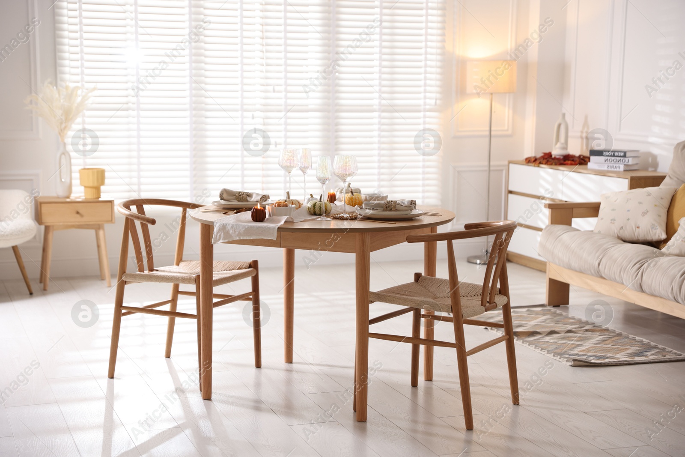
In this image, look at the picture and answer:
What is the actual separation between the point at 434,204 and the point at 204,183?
1.89m

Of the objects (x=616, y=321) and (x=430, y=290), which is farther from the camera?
(x=616, y=321)

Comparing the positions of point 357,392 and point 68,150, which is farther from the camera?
point 68,150

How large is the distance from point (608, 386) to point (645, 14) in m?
2.91

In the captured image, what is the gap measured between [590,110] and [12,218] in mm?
4216

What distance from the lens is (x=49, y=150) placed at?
488 cm

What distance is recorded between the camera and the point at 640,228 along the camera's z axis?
3.86 metres

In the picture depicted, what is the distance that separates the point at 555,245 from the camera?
4.03 m

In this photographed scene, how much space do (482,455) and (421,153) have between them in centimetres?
365

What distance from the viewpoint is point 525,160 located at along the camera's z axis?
5.41 meters

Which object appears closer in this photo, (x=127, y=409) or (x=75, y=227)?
(x=127, y=409)

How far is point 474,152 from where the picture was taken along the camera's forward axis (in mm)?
5781

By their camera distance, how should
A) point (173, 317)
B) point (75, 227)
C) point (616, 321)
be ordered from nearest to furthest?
point (173, 317) < point (616, 321) < point (75, 227)

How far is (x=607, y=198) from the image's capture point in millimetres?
4129

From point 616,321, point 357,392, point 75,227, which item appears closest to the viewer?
point 357,392

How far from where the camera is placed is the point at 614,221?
4000 mm

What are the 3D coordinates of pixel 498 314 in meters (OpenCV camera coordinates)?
(0.91, 0.50, 3.99)

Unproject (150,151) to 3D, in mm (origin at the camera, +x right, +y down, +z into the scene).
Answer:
(-1416, -567, 5074)

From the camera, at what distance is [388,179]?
5.60 meters

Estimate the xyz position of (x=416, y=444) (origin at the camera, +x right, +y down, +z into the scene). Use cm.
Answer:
(25, 73, 234)

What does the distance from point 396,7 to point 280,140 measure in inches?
55.3

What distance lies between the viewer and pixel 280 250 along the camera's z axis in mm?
5426

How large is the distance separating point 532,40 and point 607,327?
2.77 m
